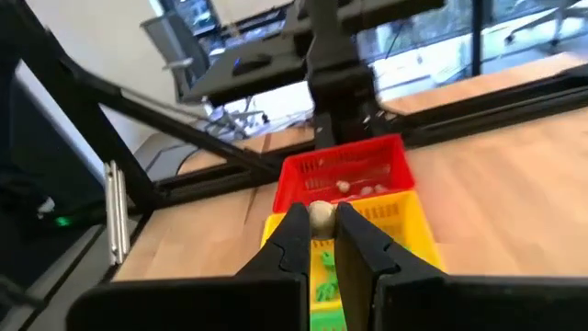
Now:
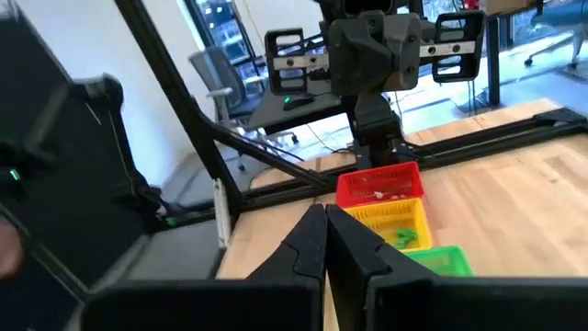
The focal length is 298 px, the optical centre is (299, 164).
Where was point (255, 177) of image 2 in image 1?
[185, 162]
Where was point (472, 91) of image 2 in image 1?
[453, 68]
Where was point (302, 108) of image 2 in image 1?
[255, 72]
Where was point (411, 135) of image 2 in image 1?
[390, 102]
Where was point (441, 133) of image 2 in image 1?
[430, 99]
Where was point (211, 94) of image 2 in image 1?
[169, 66]
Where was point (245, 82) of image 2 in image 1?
[210, 55]
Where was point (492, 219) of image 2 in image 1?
[519, 226]
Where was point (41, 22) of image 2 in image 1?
out of view
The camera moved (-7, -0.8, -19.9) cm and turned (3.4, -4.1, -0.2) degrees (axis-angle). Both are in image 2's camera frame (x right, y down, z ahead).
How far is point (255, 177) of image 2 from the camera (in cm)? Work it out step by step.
In image 1: (185, 162)
Lens distortion: small
Without the rotation = (185, 162) rotated by (-3.4, 4.1, 0.2) degrees = (209, 179)
Shift in x = 209 - 255 = -46 px
Pixels from centre = 209 - 299 = -90 px
Depth = (focal length * move right - pixels from centre * move ahead) / shift = (298 * (-7) - (-90) * (-19.9)) / (-46) = (-2086 - 1791) / (-46) = -3877 / (-46) = 84.3 cm
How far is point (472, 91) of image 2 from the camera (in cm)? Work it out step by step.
In image 1: (453, 68)
Lens distortion: small
Without the rotation = (453, 68) rotated by (-3.4, 4.1, 0.2) degrees = (478, 84)
Shift in y = 84 - 91 = -7 px, too small to triangulate
Depth: about 270.5 cm
